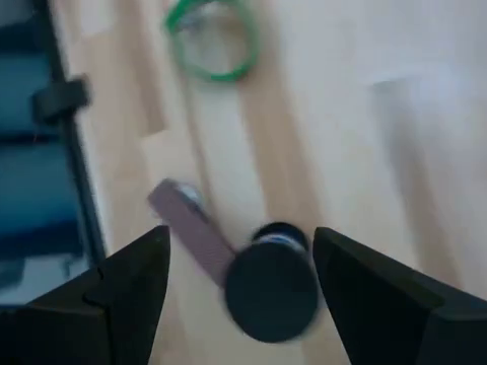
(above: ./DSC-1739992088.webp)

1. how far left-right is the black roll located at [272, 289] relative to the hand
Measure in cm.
right by 1.6
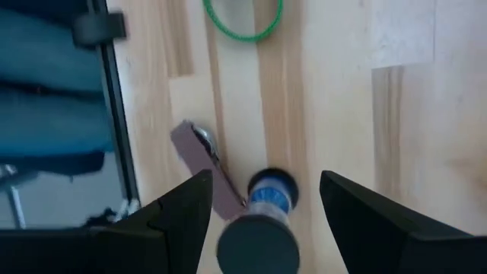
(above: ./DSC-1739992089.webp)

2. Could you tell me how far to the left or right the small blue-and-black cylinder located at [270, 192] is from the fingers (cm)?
right by 1.0
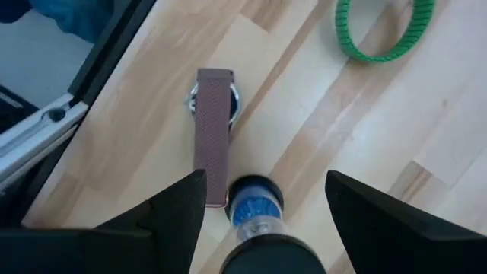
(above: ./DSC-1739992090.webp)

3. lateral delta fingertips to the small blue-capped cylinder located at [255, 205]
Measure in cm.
left by 0.3
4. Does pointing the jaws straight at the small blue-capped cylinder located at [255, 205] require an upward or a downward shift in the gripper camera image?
down
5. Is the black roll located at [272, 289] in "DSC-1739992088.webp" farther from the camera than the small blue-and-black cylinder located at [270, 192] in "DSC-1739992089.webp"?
Nope.
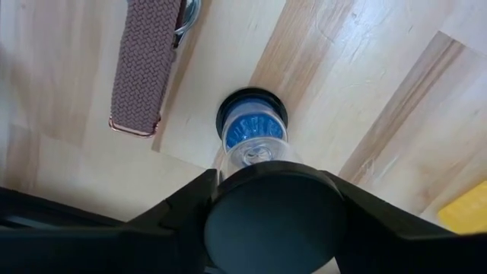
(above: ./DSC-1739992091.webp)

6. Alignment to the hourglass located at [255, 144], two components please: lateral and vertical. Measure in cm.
left by 0.6, up by 1.6
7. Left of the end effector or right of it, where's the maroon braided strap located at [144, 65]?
left
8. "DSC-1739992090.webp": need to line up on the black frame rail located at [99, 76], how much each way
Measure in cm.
left by 11.8, up by 3.4
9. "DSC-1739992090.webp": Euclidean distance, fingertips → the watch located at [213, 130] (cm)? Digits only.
7.2
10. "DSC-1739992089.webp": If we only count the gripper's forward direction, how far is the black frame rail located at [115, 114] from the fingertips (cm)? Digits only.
15.1
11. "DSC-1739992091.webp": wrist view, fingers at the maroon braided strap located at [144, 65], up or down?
up
